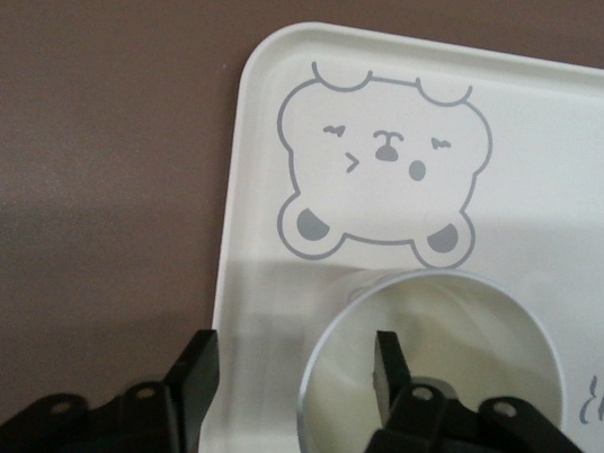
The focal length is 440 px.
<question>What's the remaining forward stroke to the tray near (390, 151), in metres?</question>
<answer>approx. 0.049m</answer>
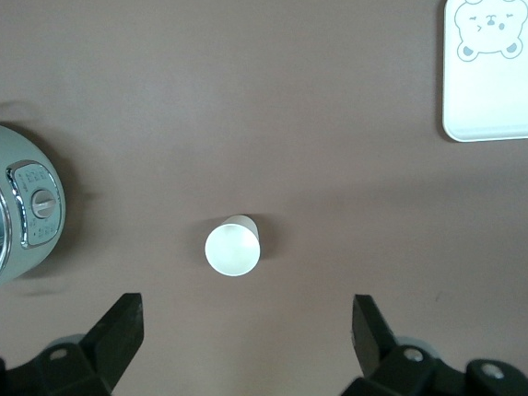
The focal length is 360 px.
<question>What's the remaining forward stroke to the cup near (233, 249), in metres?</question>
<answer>approx. 0.341m</answer>
